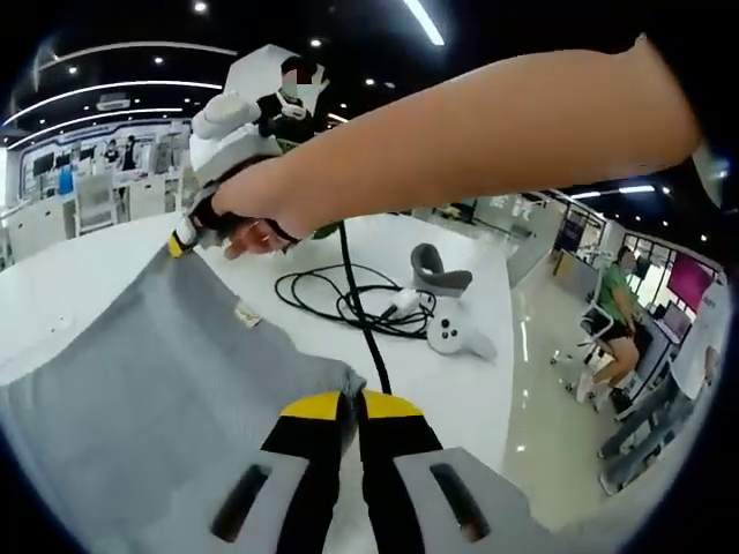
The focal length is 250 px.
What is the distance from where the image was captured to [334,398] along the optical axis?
0.099 m

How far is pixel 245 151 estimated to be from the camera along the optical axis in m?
0.177

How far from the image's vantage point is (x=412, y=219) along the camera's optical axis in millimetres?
1450

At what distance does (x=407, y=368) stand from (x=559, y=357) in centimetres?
244.4

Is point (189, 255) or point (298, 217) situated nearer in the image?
point (298, 217)

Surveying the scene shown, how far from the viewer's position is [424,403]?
0.918 feet

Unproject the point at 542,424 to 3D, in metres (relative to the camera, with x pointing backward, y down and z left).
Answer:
(-1.101, 0.966, -1.223)

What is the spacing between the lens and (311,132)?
1.342m

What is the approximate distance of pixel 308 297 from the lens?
448 mm

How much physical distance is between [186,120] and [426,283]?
7073mm

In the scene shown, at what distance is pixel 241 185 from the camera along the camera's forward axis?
16.8cm

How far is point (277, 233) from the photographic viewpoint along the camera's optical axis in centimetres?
23.9

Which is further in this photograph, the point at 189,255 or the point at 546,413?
the point at 546,413

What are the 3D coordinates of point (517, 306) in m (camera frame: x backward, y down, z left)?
(-2.606, 0.314, -1.954)

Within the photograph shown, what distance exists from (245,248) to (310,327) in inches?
6.88

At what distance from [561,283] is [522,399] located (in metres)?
4.126

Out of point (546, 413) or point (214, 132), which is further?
point (546, 413)

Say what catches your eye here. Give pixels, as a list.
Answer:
- grey towel [139, 381]
